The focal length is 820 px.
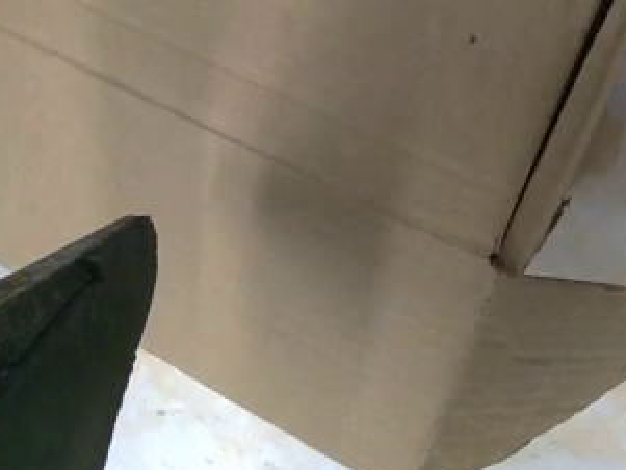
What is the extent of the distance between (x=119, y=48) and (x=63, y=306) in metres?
0.076

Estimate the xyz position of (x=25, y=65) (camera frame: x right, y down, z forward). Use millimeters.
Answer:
(-64, -38, 187)

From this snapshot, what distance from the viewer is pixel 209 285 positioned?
183 millimetres

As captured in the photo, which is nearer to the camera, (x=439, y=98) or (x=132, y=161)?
(x=439, y=98)

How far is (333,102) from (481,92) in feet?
0.098

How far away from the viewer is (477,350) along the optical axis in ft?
0.525

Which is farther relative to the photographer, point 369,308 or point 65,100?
point 65,100

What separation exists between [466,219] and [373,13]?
1.65 inches

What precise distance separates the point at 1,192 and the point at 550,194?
0.131m

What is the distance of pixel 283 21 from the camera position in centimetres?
15.6

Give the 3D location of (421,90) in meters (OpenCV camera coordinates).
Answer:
(0.020, -0.026, 0.147)

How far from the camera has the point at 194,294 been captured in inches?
7.31

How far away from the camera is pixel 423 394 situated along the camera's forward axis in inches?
6.54

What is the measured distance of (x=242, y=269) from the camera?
0.177m

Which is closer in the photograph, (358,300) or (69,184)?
(358,300)

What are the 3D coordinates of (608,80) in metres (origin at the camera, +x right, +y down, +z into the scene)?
(0.051, -0.027, 0.134)

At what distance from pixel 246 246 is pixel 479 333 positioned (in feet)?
0.170

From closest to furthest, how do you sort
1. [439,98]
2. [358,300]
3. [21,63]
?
[439,98] → [358,300] → [21,63]

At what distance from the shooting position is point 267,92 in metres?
0.162

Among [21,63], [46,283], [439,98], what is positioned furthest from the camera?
[21,63]

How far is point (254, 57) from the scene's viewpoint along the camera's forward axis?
161mm

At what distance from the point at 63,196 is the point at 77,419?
81 millimetres

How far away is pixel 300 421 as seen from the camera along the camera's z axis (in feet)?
0.599
